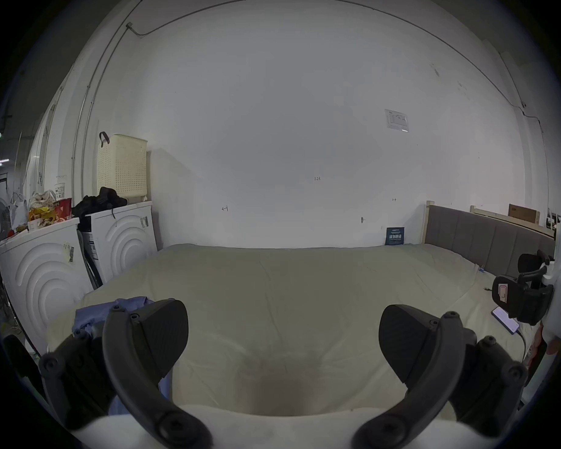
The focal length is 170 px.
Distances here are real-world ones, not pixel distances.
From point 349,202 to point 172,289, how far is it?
114.8 centimetres

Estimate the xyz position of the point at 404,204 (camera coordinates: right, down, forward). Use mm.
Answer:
(953, -155, 1105)

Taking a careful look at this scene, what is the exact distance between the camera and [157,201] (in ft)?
3.93

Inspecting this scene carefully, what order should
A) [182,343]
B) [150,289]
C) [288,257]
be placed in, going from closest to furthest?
[182,343]
[150,289]
[288,257]

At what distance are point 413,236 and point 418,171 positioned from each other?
21.06 inches

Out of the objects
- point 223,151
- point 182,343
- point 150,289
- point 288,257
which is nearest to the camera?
point 182,343

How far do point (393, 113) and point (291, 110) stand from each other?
0.81 metres

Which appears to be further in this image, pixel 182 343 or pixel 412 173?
pixel 412 173

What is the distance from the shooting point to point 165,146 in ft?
3.63

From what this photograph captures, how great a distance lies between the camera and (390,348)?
62 mm

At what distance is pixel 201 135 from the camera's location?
1083 mm

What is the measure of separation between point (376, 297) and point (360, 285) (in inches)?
4.11

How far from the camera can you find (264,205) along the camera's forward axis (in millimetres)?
1160

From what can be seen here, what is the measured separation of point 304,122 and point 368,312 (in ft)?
3.76

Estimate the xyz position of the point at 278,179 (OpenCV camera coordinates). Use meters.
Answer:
(-0.016, -0.298, 1.125)

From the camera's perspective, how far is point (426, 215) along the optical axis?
1.05m

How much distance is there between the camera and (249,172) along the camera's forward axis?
44.27 inches

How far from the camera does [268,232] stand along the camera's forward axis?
1192 mm

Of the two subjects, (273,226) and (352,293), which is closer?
(352,293)

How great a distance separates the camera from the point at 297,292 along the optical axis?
2.031ft

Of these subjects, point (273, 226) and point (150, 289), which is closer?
point (150, 289)

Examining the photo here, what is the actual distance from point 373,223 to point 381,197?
0.20m

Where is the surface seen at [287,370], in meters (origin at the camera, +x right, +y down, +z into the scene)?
(0.014, 0.330, 0.300)
